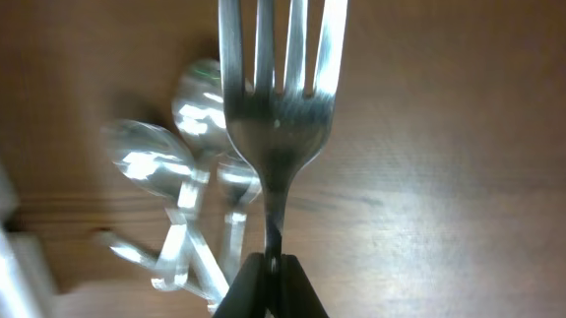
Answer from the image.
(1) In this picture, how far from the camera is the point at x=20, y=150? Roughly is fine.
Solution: approx. 22 centimetres
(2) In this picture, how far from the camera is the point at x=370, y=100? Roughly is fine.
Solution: approx. 22 centimetres
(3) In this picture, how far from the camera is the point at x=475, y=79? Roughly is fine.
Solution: approx. 21 centimetres
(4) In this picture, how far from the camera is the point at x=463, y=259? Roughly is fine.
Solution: approx. 27 centimetres
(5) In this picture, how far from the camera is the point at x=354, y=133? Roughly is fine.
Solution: approx. 22 centimetres
